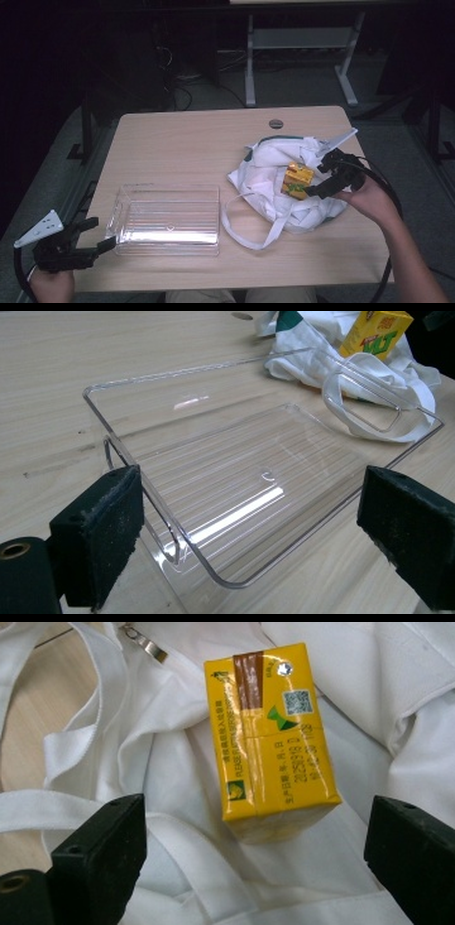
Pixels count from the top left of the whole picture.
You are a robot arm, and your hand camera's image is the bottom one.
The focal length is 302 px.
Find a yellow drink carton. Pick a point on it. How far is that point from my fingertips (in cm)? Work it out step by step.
Where the fingertips would meet: pixel (250, 805), depth ~ 11.2 cm
Yellow drink carton: pixel (275, 737), depth ~ 10.5 cm
Ahead = object depth - fingertip depth = 10.5 - 11.2 = -0.7 cm
Right of the fingertips ~ 0.8 cm
Down from the fingertips ~ -2.4 cm
Distance = sqrt(ahead**2 + right**2 + down**2) = sqrt((-0.7)**2 + 0.8**2 + (-2.4)**2) = 2.6 cm
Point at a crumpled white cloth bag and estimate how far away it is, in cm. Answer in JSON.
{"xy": [416, 705], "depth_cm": 16.7}
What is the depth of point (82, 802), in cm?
16.9
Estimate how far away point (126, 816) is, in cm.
8.1
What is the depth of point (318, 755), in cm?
10.3
